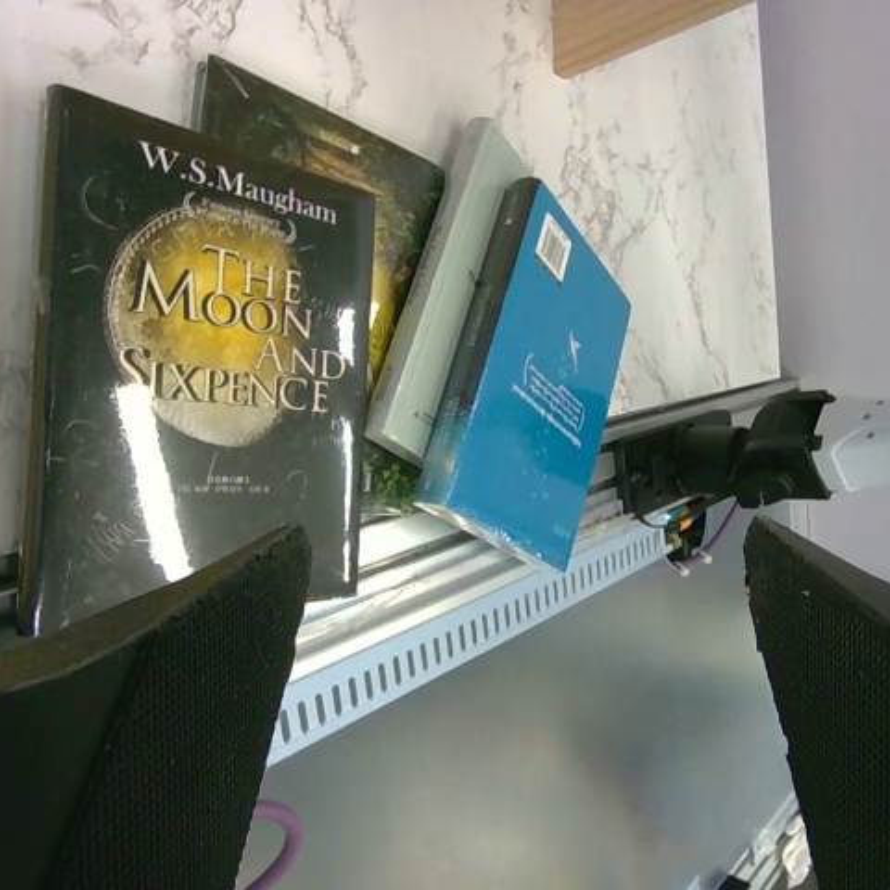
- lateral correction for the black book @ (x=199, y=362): left
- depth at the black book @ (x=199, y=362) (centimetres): 32.3
